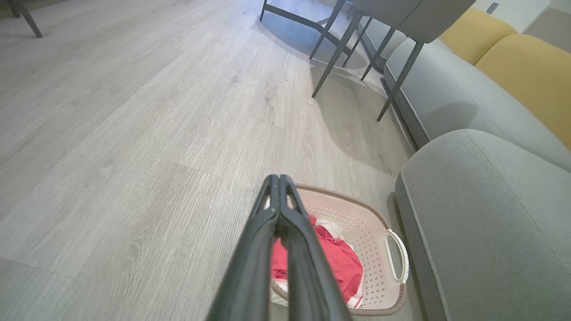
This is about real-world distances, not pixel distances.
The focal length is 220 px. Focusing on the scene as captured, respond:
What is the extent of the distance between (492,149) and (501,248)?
0.822 feet

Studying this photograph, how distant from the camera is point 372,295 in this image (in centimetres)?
44.0

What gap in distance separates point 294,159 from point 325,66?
36.07 inches

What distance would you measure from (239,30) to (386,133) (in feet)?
3.552

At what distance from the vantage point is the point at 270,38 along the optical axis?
1436mm

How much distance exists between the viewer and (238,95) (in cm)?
90.1

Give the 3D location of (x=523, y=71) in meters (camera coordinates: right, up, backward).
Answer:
(1.493, 0.502, -1.265)

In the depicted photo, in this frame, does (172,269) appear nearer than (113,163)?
Yes

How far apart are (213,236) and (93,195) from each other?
283mm

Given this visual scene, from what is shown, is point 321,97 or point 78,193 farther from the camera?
point 321,97

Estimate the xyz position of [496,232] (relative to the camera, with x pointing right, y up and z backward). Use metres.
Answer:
(0.427, -0.162, -0.415)

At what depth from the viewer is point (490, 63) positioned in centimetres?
149.2

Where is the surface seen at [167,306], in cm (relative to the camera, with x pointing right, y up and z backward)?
(-21.3, -28.4, -38.5)

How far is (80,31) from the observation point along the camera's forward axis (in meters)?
0.849

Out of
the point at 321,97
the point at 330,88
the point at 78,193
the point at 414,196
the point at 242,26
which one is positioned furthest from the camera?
the point at 242,26

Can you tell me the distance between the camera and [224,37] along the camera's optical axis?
121.8 centimetres

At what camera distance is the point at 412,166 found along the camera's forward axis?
672mm

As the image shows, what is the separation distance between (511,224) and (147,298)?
2.327 feet

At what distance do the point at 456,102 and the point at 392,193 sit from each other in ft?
1.712

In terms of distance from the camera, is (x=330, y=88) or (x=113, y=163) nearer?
(x=113, y=163)

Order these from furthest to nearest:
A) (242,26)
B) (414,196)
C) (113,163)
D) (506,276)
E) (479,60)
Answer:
(479,60) → (242,26) → (414,196) → (113,163) → (506,276)

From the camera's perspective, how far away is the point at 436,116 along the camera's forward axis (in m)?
0.986

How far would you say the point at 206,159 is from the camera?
0.636 m
